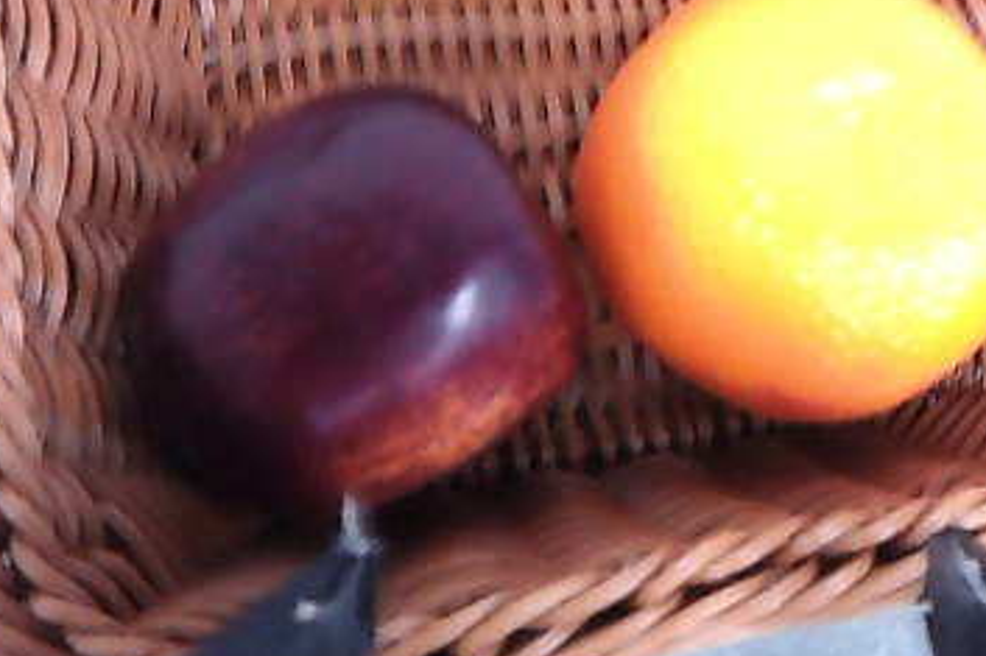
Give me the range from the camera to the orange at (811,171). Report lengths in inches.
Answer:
7.5 inches
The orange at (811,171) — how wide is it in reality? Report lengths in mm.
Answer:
72 millimeters
